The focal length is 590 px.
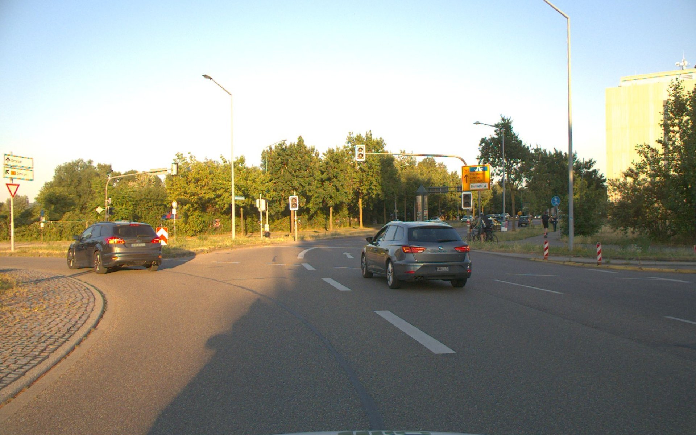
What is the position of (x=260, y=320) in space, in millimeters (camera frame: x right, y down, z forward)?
(-1379, 1501, 8614)

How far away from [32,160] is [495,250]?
24905 mm

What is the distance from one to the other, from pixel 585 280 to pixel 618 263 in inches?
193

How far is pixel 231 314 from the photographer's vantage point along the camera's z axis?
9.19 metres

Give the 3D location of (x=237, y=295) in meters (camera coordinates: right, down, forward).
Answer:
(-2.31, 1.55, 11.60)

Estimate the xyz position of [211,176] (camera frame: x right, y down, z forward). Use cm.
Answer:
(-1455, -367, 6010)

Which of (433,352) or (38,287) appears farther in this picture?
(38,287)

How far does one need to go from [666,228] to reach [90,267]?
27.5 metres

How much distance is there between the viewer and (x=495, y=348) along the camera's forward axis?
6769 mm

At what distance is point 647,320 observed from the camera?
27.7ft

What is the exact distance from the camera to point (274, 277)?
15.3 meters

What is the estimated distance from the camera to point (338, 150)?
7952cm

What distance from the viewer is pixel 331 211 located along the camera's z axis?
79543mm

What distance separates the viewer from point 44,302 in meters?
10.2

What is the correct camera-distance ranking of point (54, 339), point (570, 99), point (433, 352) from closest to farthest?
point (433, 352) < point (54, 339) < point (570, 99)

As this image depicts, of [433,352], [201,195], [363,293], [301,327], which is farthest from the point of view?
[201,195]

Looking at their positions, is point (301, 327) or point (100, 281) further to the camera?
point (100, 281)

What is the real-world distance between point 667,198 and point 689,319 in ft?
76.7

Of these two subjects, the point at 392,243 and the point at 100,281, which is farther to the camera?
the point at 100,281

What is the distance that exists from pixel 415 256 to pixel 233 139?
29335 millimetres

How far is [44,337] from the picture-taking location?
717 centimetres

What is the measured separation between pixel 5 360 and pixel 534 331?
6.25 metres

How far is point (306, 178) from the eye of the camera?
225 feet
